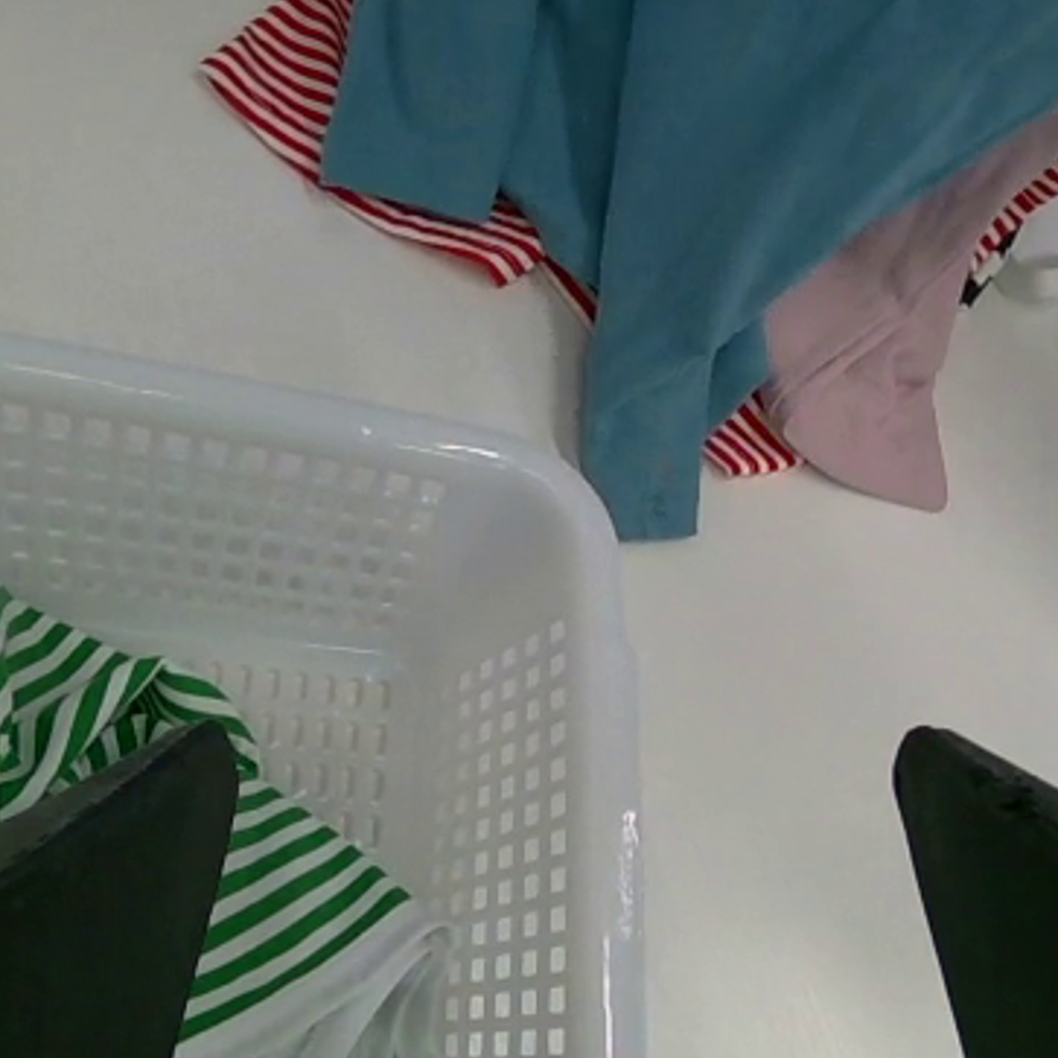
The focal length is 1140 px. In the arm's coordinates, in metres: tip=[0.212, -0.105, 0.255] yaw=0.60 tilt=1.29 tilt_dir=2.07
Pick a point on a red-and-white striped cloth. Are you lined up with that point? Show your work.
Red-and-white striped cloth: at (275, 71)
Where the gripper would land, going straight down: (344, 921)
Error right in the picture ≈ -0.055 m
Error up in the picture ≈ 0.355 m
Picture right, in the arm's axes = (cos(yaw), sin(yaw)) = (cos(0.60), sin(0.60)) = (0.825, 0.565)
Picture up, in the arm's axes = (-sin(yaw), cos(yaw)) = (-0.565, 0.825)
Move = error right · picture right + error up · picture up = -0.055 · (0.825, 0.565) + 0.355 · (-0.565, 0.825) = (-0.246, 0.262) m
New position = tip + move = (0.212, -0.105) + (-0.246, 0.262) = (-0.034, 0.157) m
Distance to move = √((-0.246)² + 0.262²) = 0.359 m
Lined up (within 0.02 m)? 0.359 ≥ 0.02, so no
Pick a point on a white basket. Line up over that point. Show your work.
White basket: at (397, 587)
Where the gripper would land, going straight down: (344, 921)
Error right in the picture ≈ 0.012 m
Error up in the picture ≈ 0.111 m
Picture right, in the arm's axes = (cos(yaw), sin(yaw)) = (cos(0.60), sin(0.60)) = (0.825, 0.565)
Picture up, in the arm's axes = (-sin(yaw), cos(yaw)) = (-0.565, 0.825)
Move = error right · picture right + error up · picture up = 0.012 · (0.825, 0.565) + 0.111 · (-0.565, 0.825) = (-0.053, 0.098) m
New position = tip + move = (0.212, -0.105) + (-0.053, 0.098) = (0.159, -0.007) m
Distance to move = √((-0.053)² + 0.098²) = 0.111 m
Lined up before moving (within 0.02 m)? 0.111 ≥ 0.02, so no
